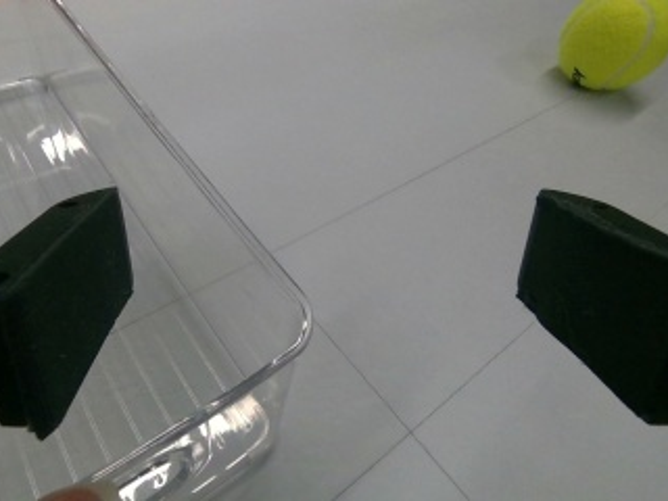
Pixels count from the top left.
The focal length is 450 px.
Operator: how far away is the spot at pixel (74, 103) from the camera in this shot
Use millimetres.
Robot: 239 mm
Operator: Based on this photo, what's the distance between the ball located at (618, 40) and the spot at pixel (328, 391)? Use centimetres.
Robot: 29.4 cm
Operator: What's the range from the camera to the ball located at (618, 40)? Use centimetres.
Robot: 30.1 cm
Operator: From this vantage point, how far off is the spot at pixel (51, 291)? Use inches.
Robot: 2.6 in
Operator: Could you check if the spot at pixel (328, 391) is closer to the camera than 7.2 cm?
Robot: no
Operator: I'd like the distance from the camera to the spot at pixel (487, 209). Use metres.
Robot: 0.242 m
